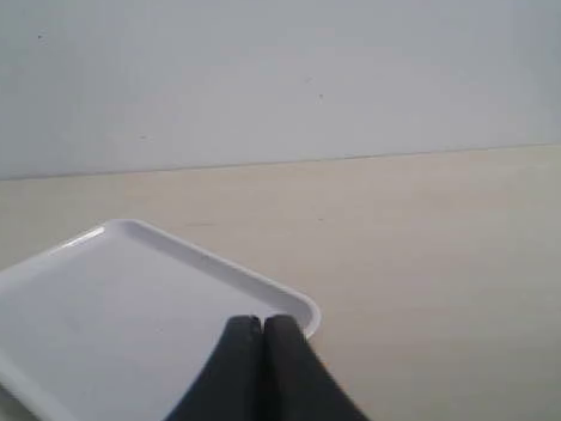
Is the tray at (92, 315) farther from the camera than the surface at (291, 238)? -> no
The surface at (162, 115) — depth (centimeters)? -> 67.4 centimeters
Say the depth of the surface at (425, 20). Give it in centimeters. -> 64.9 centimeters
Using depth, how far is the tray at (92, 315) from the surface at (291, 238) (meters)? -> 0.194 meters
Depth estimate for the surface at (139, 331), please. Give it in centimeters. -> 44.4 centimeters
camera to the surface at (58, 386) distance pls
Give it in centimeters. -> 39.8 centimeters
